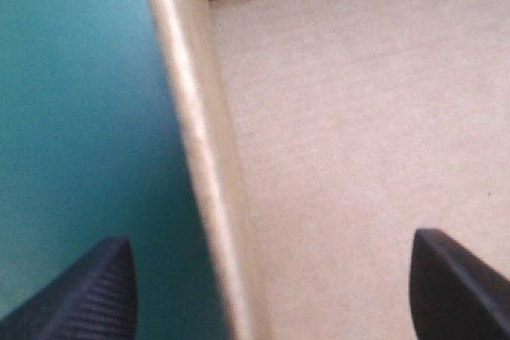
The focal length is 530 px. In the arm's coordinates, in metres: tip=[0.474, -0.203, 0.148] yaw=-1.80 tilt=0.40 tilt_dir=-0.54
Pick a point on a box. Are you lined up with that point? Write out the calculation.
Box: at (392, 67)
Where the gripper would land: (249, 227)
Error right in the picture ≈ 0.052 m
Error up in the picture ≈ 0.054 m
Picture right, in the arm's axes = (cos(yaw), sin(yaw)) = (cos(-1.80), sin(-1.80)) = (-0.227, -0.974)
Picture up, in the arm's axes = (-sin(yaw), cos(yaw)) = (0.974, -0.227)
Move = error right × picture right + error up × picture up = 0.052 × (-0.227, -0.974) + 0.054 × (0.974, -0.227) = (0.041, -0.063) m
New position = tip + move = (0.474, -0.203) + (0.041, -0.063) = (0.515, -0.266) m
Distance to move = √(0.041² + (-0.063)²) = 0.075 m
Lined up (within 0.02 m)? 0.075 ≥ 0.02, so no
